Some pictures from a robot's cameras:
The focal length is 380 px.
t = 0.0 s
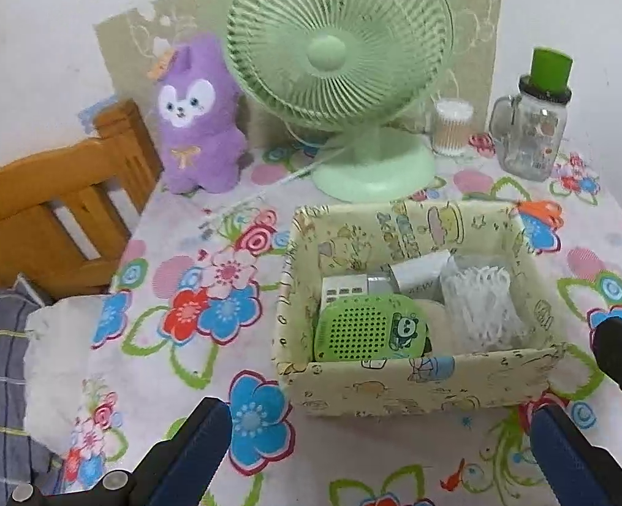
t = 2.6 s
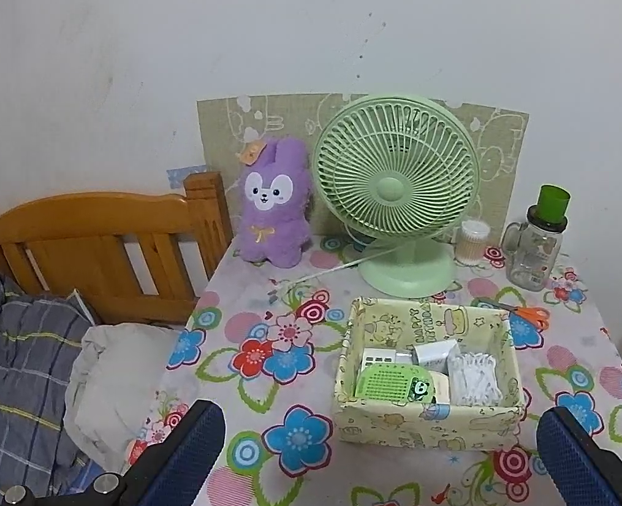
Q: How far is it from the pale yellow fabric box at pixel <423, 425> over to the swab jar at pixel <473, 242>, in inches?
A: 15.5 in
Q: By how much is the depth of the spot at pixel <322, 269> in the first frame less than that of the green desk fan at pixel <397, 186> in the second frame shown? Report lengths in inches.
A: 3.2 in
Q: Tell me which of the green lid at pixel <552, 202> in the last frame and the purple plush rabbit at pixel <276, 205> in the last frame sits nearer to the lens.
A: the green lid
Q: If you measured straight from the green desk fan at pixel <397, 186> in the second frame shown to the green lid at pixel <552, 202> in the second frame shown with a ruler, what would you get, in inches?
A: 10.7 in
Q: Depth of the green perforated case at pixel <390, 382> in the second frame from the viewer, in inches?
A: 16.2 in
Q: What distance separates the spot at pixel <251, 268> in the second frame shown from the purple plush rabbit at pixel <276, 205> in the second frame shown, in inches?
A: 5.2 in
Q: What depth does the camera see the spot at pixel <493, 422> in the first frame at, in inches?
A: 10.3 in
